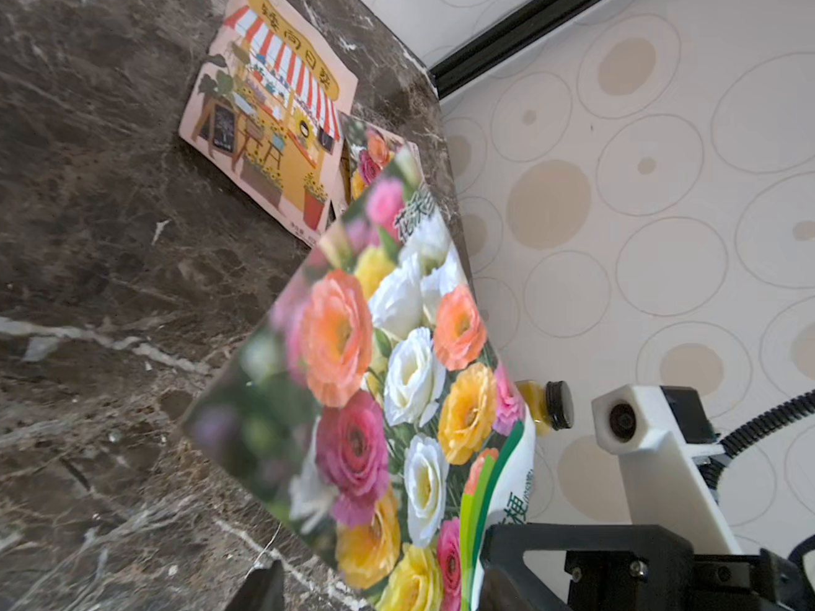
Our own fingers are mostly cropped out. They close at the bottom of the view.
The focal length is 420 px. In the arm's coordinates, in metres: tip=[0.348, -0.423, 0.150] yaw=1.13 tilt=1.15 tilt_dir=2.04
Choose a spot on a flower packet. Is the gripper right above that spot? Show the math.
Flower packet: pixel (362, 413)
Going straight down, the gripper lands at: (110, 557)
Gap right in the image ≈ 0.005 m
Gap up in the image ≈ 0.040 m
Image right, in the arm's axes = (cos(yaw), sin(yaw)) = (cos(1.13), sin(1.13)) = (0.427, 0.904)
Image up, in the arm's axes = (-sin(yaw), cos(yaw)) = (-0.904, 0.427)
Move = gap right × image right + gap up × image up = 0.005 × (0.427, 0.904) + 0.040 × (-0.904, 0.427) = (-0.034, 0.022) m
Target = tip + move = (0.348, -0.423) + (-0.034, 0.022) = (0.314, -0.401) m
Distance to move = √((-0.034)² + 0.022²) = 0.040 m
Lined up (within 0.02 m)? 0.040 ≥ 0.02, so no
